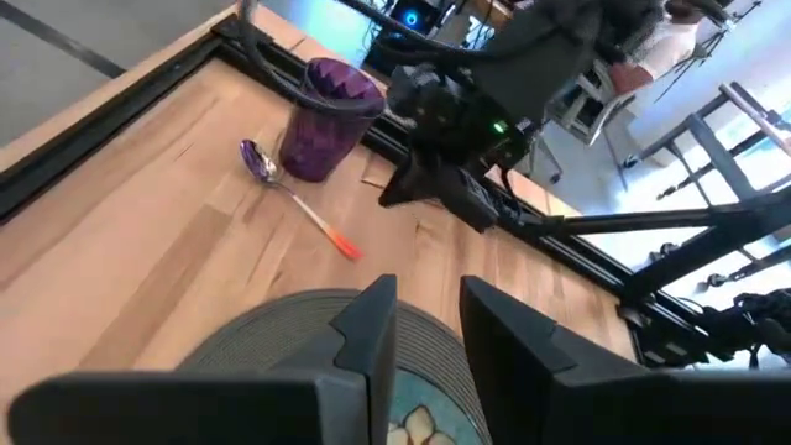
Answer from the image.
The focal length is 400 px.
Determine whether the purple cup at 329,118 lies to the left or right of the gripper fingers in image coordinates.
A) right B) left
B
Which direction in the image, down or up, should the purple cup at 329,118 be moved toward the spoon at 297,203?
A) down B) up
A
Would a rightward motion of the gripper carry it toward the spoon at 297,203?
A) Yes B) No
B
